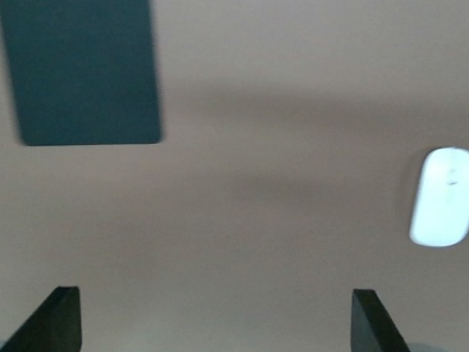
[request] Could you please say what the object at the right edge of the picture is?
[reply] A white computer mouse
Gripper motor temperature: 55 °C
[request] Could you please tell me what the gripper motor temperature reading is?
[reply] The gripper motor temperature is 55 °C.
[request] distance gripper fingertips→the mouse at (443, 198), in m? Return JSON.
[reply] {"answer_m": 0.386}
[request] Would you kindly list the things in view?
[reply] A white mouse, a flat dark teal rectangle and two dark gripper fingers are in view on a plain surface.
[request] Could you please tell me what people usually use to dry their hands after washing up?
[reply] A towel
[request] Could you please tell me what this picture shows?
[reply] It shows a plain, light greyish-brown surface seen from a gripper's camera, with a white computer mouse on the right, a dark teal rectangular item at the top left, and two dark gripper fingers at the bottom.
